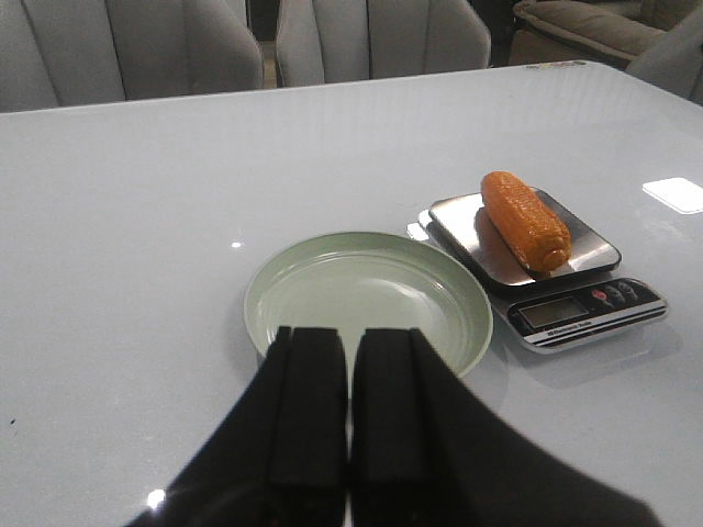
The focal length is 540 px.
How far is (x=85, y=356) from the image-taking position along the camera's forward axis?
0.42 meters

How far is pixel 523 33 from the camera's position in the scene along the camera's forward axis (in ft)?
6.43

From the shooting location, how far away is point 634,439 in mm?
374

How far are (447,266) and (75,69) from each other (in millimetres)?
882

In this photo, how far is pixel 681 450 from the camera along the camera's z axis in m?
0.37

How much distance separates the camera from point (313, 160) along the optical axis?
0.70m

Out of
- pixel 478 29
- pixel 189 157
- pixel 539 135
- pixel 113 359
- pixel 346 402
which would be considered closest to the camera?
pixel 346 402

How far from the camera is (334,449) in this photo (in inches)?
3.08

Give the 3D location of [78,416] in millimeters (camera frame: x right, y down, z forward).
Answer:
(-188, 122, 373)

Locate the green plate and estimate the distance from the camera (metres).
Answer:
(369,291), 0.477 metres

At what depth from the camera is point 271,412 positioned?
0.09 m

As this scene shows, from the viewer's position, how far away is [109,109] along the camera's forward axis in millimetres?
814

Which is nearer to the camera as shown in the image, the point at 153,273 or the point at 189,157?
the point at 153,273

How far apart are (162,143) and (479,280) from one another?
1.567ft

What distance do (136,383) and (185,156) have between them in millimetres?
370

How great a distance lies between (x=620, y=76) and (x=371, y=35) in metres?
0.54

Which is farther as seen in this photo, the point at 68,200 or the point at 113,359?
the point at 68,200

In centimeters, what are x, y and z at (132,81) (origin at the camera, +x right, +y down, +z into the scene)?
(-44.3, -31.6, 109.2)
